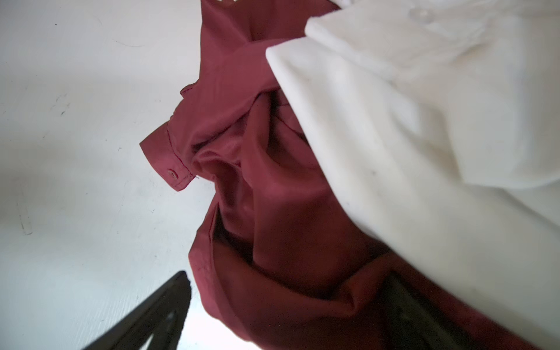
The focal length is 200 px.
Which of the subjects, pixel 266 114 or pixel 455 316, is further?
pixel 266 114

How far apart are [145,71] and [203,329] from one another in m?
0.355

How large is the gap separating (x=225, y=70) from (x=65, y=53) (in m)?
0.411

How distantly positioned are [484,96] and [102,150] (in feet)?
1.322

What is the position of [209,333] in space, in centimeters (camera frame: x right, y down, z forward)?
(-8.7, 17.5, 22.5)

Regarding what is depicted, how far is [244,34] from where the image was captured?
0.464ft

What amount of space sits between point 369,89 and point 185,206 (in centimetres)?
25.4

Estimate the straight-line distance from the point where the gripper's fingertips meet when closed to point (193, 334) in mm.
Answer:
211

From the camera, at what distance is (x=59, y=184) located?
0.929 ft

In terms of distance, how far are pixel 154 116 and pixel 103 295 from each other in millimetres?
229

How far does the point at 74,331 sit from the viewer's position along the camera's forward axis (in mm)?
239

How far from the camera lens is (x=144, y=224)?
10.20 inches

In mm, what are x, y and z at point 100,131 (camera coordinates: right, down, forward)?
(-279, -55, 296)

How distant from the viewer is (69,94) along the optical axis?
0.316 metres

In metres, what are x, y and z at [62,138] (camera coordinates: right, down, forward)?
(-0.340, -0.046, 0.299)

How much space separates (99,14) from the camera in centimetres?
34.8

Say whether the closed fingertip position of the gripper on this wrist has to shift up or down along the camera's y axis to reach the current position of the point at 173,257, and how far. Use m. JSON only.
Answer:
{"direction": "down", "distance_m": 0.053}

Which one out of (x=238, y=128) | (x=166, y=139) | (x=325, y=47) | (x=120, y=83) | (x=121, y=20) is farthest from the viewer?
(x=121, y=20)

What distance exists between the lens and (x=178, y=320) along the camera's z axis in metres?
0.087

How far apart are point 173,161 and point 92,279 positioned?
204 millimetres

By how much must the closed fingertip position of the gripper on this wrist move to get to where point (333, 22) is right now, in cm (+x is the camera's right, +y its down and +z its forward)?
(2.5, -11.9, 0.2)

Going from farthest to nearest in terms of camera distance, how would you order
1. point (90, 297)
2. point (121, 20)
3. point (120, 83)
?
point (121, 20) → point (120, 83) → point (90, 297)

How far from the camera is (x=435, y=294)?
0.076 m

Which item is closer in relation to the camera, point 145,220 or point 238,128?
point 238,128

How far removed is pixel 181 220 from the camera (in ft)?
0.839

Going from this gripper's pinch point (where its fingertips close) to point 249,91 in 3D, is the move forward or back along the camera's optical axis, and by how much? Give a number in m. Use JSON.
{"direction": "forward", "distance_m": 0.023}

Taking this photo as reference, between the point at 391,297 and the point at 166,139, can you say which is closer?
the point at 391,297
